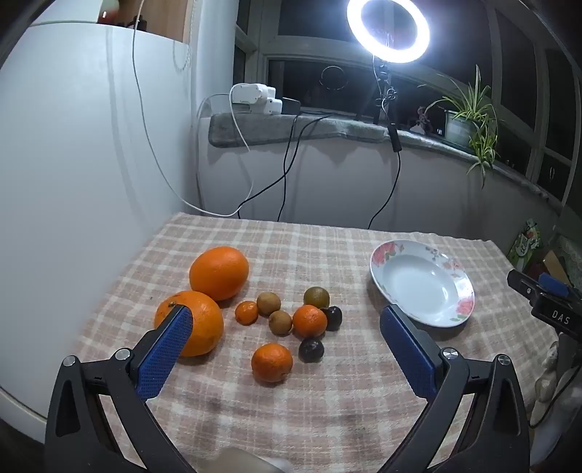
Input: Quick one: the white flowered plate at pixel <422, 282> nearer the lens than the surface at <227, 331>? Write 1 for yes and 0 for no.
Output: 0
Input: Tell me which of the surface at <187, 330> and the surface at <102, 306> sits nearer to the lens.
Output: The surface at <187, 330>.
Input: Depth-wise, which is further back, the surface at <276, 86> or the surface at <339, 414>?
Output: The surface at <276, 86>.
